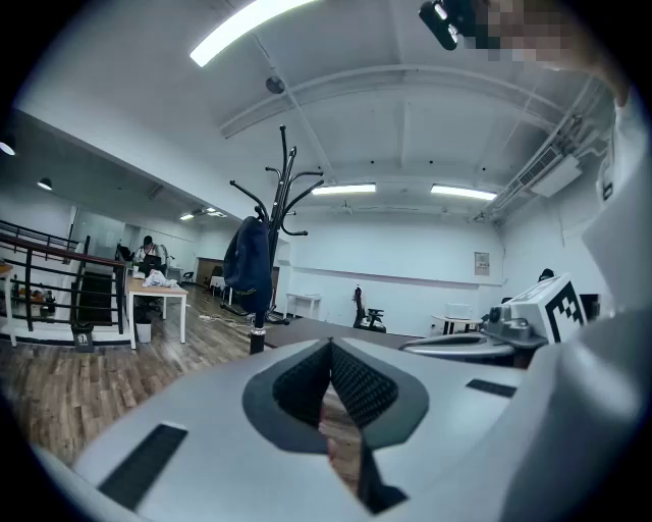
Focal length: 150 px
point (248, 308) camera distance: 0.43 m
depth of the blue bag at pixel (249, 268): 0.39 m
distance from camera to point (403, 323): 3.28 m
